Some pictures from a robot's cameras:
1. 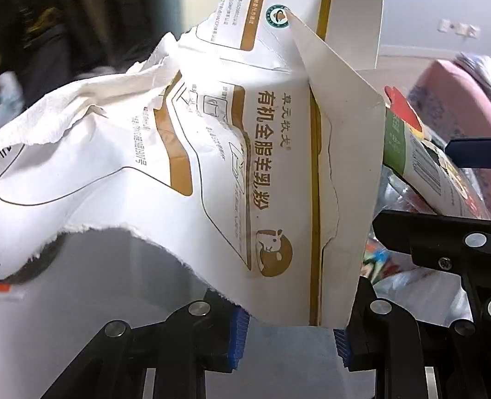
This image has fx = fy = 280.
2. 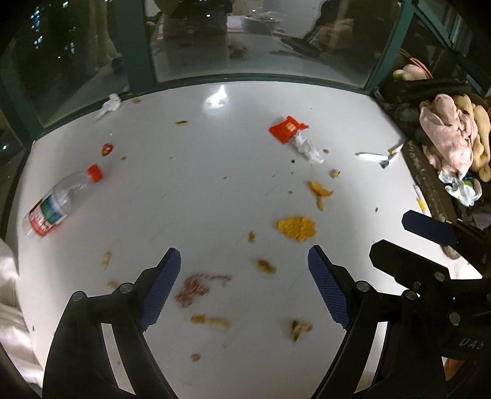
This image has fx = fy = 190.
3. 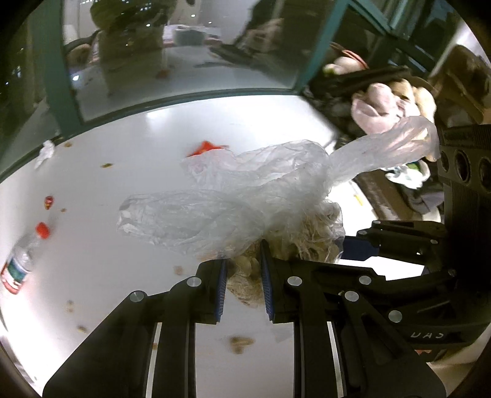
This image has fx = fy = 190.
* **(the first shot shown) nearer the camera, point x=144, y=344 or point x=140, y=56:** point x=144, y=344
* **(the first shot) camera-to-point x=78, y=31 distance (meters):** 0.281
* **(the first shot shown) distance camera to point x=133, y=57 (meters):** 0.485
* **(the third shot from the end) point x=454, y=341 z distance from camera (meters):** 0.056
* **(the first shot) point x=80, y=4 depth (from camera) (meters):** 0.261
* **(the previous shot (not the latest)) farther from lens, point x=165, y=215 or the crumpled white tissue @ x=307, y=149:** crumpled white tissue @ x=307, y=149
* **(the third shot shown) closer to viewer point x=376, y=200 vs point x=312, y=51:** point x=376, y=200
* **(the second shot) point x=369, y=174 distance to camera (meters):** 0.342
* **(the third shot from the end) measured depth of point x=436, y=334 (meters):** 0.065
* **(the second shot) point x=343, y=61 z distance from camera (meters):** 0.439
